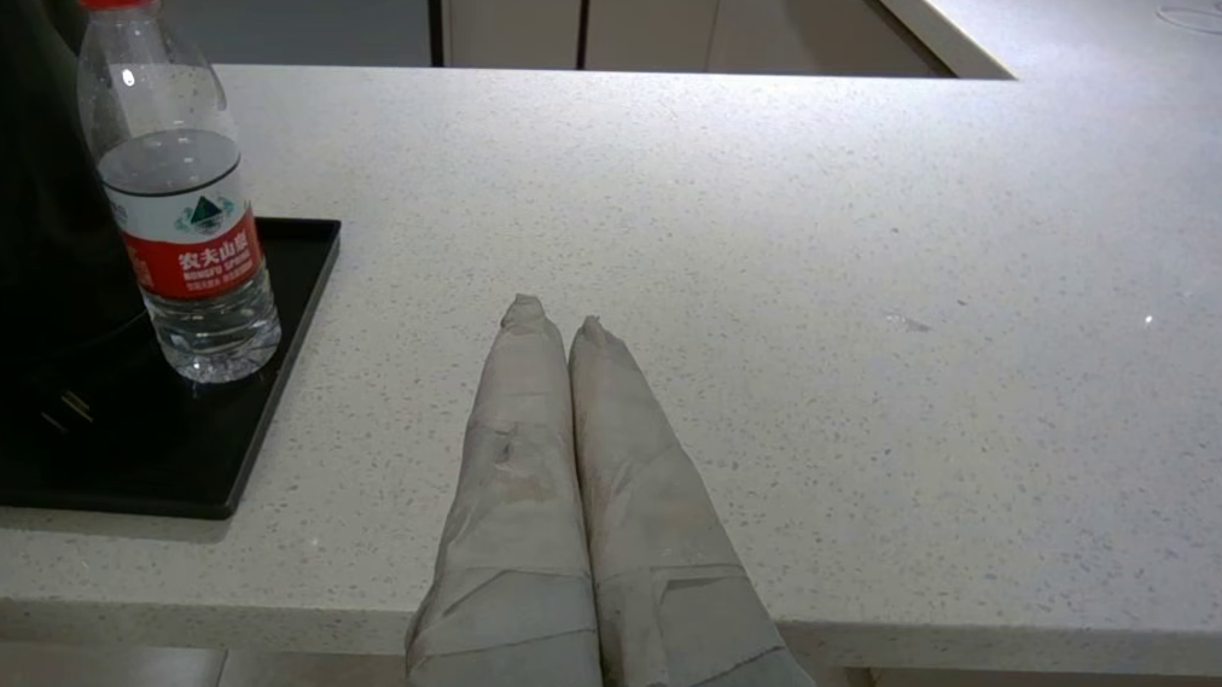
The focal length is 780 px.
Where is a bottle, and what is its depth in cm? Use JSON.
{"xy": [159, 131], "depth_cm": 33.4}
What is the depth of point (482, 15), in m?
1.727
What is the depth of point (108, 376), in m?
0.426
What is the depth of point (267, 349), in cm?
43.2
